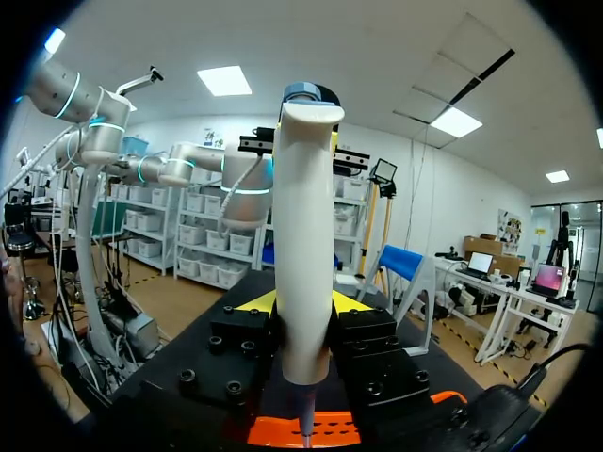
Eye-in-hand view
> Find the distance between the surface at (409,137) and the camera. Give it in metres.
The distance from the camera to the surface at (409,137) is 2.714 m.
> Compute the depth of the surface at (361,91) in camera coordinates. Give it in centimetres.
The camera is separated from the surface at (361,91) by 191.1 cm.
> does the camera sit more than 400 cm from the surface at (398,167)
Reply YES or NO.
NO
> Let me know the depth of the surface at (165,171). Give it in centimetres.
The depth of the surface at (165,171) is 62.6 cm.
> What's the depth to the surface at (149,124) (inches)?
The z-distance from the camera to the surface at (149,124) is 111.5 in.
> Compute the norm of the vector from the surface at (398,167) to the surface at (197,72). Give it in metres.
In the real scene, the surface at (398,167) and the surface at (197,72) are separated by 3.087 m, point to point.
